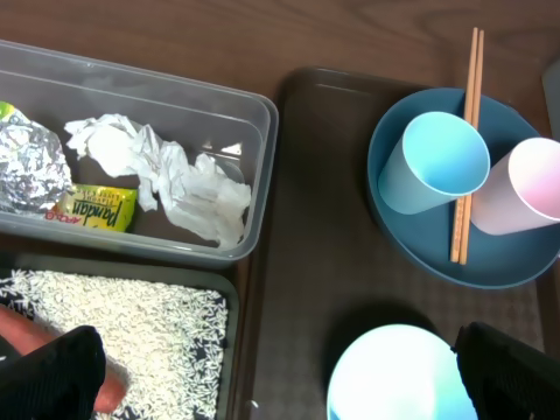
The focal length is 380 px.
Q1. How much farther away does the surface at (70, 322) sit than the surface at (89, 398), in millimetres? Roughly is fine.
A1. It's 219 mm deeper.

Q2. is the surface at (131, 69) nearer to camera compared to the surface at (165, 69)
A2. Yes

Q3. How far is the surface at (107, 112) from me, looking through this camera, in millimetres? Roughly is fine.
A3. 330 mm, roughly.

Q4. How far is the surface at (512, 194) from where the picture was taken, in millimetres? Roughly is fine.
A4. Roughly 312 mm.

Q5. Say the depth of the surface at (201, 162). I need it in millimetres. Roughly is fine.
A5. Looks like 334 mm.

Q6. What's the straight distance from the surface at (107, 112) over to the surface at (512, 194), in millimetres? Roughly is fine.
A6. Looks like 351 mm.

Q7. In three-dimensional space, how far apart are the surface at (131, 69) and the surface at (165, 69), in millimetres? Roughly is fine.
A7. About 128 mm.

